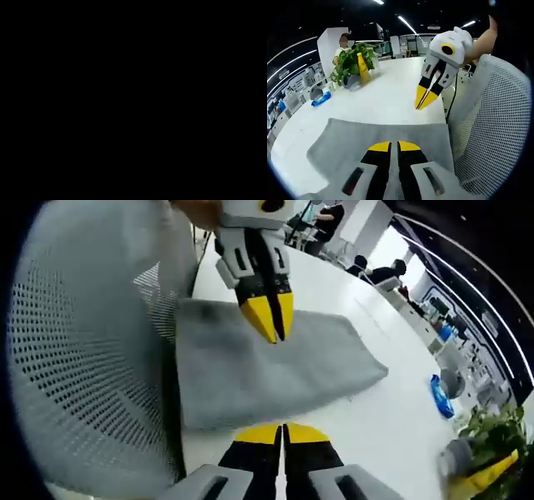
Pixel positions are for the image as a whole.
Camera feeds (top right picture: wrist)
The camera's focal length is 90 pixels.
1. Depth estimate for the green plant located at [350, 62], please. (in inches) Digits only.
19.1
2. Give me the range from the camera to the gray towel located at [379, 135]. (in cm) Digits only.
19.8
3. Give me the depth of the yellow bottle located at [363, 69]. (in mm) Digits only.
520
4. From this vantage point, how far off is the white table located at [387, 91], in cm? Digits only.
39.1
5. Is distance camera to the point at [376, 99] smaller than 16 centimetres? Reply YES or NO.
NO
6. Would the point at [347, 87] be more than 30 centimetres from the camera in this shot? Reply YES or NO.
YES
